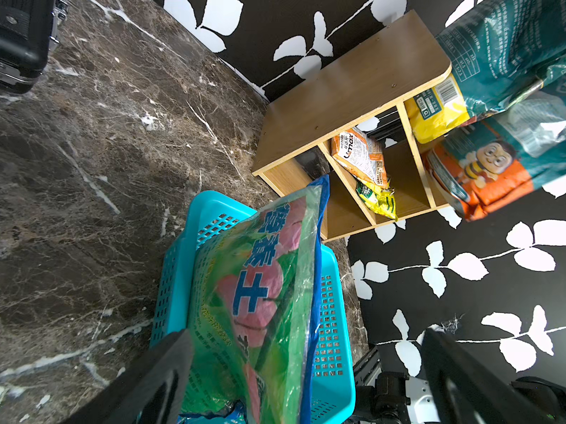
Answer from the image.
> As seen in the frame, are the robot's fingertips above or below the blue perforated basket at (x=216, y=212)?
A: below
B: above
A
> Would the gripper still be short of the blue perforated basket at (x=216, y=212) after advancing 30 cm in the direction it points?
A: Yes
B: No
B
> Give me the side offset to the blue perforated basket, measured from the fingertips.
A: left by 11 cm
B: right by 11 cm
A
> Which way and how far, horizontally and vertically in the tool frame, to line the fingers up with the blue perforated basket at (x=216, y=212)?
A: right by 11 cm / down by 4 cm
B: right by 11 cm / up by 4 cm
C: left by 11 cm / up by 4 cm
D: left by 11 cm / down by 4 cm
D
